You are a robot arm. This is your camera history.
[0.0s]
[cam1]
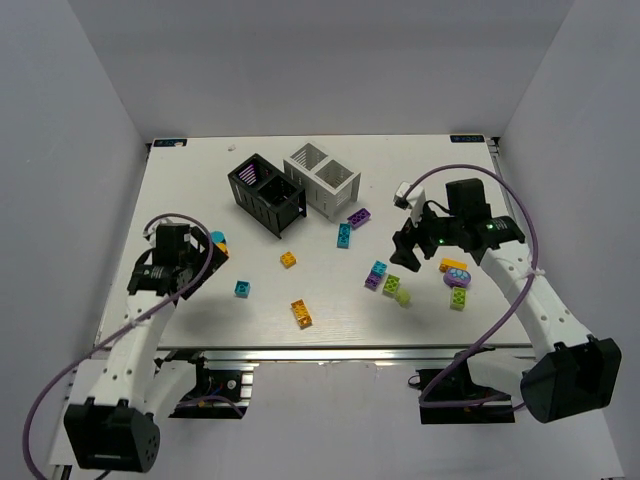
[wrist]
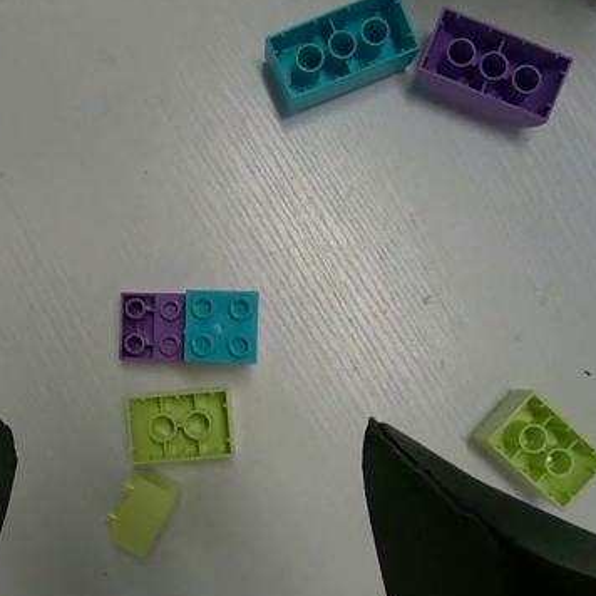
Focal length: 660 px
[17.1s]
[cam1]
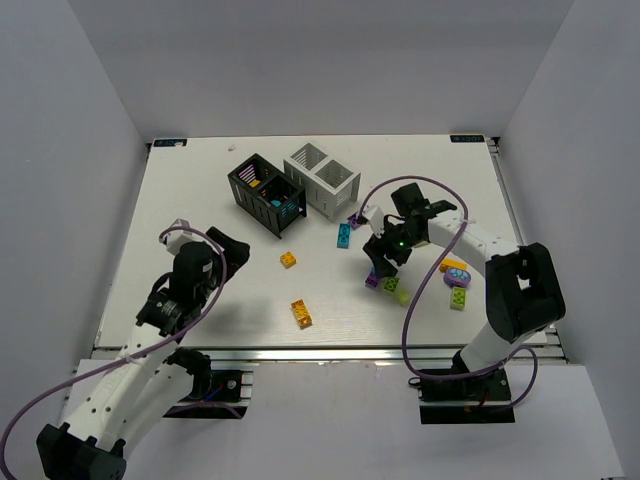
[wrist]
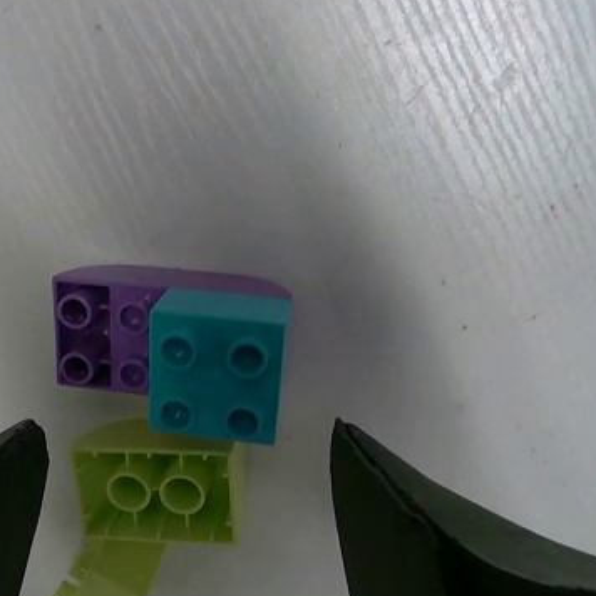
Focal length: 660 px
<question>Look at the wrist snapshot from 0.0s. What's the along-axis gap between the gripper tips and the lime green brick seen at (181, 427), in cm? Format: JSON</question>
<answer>{"result_cm": 9.1}</answer>
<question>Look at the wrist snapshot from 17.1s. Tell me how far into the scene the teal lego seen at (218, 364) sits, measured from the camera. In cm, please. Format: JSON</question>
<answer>{"result_cm": 15.3}</answer>
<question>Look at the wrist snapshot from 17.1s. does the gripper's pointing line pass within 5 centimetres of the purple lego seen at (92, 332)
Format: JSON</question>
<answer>{"result": true}</answer>
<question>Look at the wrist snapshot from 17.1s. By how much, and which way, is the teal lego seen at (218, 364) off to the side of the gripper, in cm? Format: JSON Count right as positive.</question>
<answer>{"right_cm": 0.7}</answer>
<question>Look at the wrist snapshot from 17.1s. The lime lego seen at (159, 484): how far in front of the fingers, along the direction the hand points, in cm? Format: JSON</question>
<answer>{"result_cm": 1.1}</answer>
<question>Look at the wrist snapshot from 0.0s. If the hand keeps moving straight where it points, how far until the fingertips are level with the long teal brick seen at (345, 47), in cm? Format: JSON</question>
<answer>{"result_cm": 23.0}</answer>
